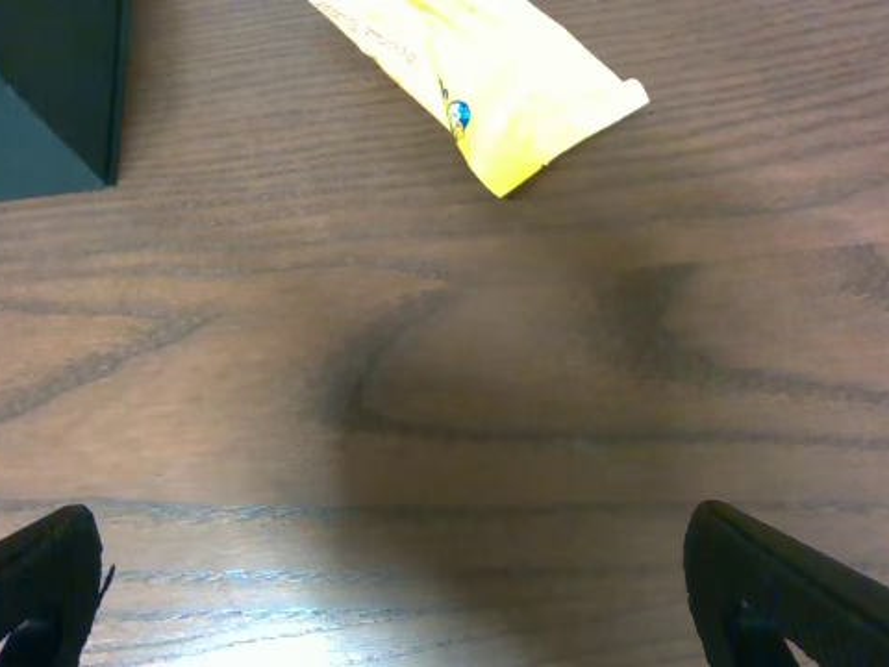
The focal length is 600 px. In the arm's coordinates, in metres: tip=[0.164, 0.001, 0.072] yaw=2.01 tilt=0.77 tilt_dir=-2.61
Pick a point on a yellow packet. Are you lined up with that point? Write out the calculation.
Yellow packet: pixel (482, 56)
Going straight down, the gripper lands at: (408, 547)
Offset right in the image ≈ 0.026 m
Offset up in the image ≈ 0.147 m
Image right, in the arm's axes = (cos(yaw), sin(yaw)) = (cos(2.01), sin(2.01)) = (-0.425, 0.905)
Image up, in the arm's axes = (-sin(yaw), cos(yaw)) = (-0.905, -0.425)
Move = offset right × image right + offset up × image up = 0.026 × (-0.425, 0.905) + 0.147 × (-0.905, -0.425) = (-0.144, -0.039) m
New position = tip + move = (0.164, 0.001) + (-0.144, -0.039) = (0.020, -0.038) m
Distance to move = √((-0.144)² + (-0.039)²) = 0.149 m
Lined up (within 0.02 m)? 0.149 ≥ 0.02, so no
